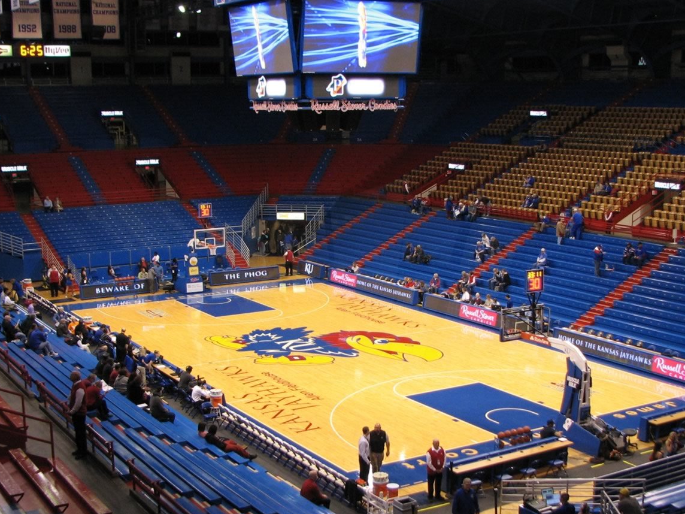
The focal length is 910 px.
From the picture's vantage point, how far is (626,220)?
113 ft

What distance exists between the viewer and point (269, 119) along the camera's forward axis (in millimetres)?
53968

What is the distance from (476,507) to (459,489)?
0.46 metres

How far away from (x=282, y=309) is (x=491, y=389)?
12.2 meters

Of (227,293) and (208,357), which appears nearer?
(208,357)

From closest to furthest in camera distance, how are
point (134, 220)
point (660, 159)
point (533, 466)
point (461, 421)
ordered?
point (533, 466) < point (461, 421) < point (660, 159) < point (134, 220)

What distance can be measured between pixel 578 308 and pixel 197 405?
14706mm

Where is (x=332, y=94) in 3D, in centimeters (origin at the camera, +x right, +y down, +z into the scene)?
(-19, -318, 1789)

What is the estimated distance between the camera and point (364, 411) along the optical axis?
2238 cm

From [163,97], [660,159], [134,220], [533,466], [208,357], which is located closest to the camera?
[533,466]

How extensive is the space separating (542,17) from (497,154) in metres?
7.55

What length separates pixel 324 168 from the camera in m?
49.9

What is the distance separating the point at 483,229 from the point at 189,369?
18.9 metres

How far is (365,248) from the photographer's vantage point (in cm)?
4123

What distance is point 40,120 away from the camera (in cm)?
4853

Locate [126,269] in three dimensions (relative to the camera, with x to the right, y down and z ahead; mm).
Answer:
(-9546, 549, 40278)

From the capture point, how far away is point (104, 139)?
4887cm

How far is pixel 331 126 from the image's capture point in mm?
19222

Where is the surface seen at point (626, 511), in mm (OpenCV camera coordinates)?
(3972, 3562, 12498)

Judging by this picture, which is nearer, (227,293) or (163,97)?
(227,293)

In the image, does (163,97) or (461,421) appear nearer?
(461,421)

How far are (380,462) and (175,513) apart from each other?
575 cm

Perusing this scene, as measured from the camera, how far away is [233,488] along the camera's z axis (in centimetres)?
1478
